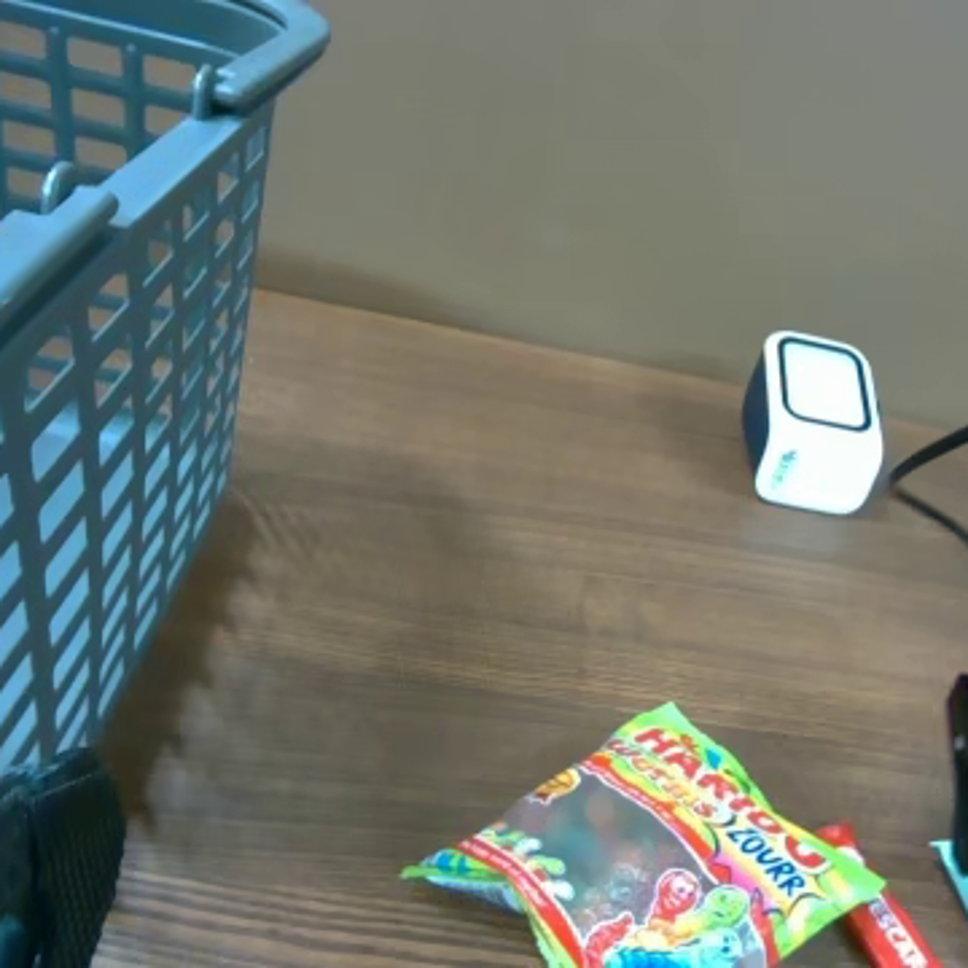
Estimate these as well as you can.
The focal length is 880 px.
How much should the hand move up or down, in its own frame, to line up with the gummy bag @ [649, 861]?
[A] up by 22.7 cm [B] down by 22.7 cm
[B] down by 22.7 cm
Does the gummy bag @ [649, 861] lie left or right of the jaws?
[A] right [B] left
[A] right
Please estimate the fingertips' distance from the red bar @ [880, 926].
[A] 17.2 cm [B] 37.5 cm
[B] 37.5 cm
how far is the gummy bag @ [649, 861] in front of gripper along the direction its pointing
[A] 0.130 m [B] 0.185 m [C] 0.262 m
[B] 0.185 m
